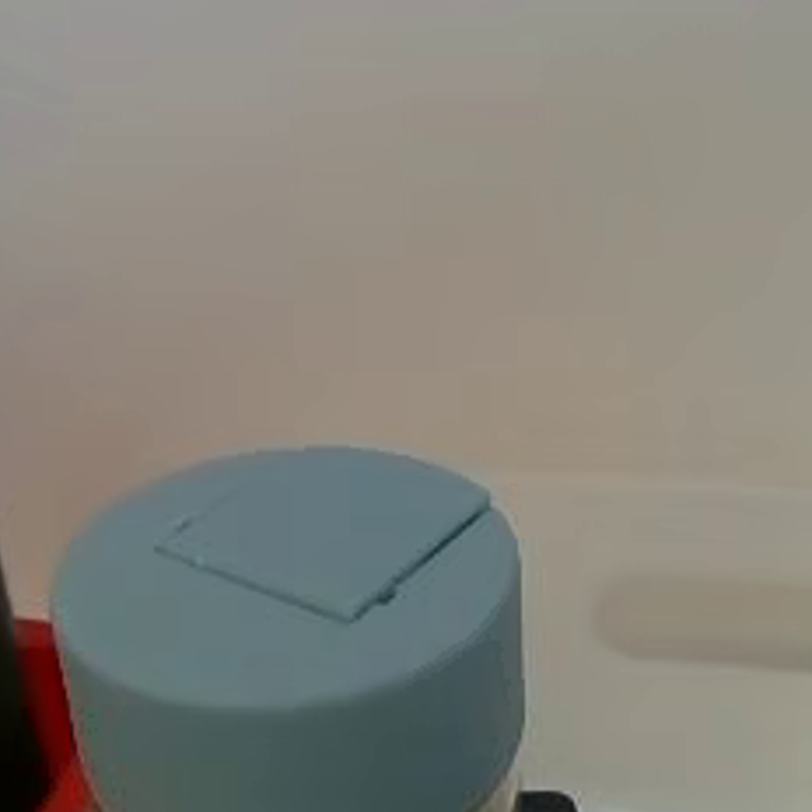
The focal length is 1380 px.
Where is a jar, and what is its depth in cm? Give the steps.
Location: (281, 621)
Endpoints: (103, 811), (511, 781)
Apparent size = sqrt((511 - 103)^2 + (811 - 781)^2) = 409 px
Physical size ≈ 3.8 cm
Distance from the camera = focal length * physical size / apparent size = 1380 * 3.8 / 409 = 12.8 cm
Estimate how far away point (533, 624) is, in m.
0.413
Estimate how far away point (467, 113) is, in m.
0.412
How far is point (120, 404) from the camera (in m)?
0.500
